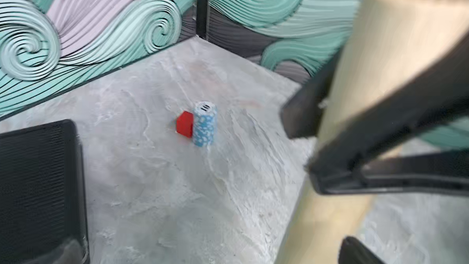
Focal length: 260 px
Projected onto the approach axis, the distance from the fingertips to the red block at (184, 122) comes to 34.5 cm.
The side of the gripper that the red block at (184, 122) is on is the left.
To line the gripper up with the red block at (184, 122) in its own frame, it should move 4.7 cm left and 16.7 cm down.
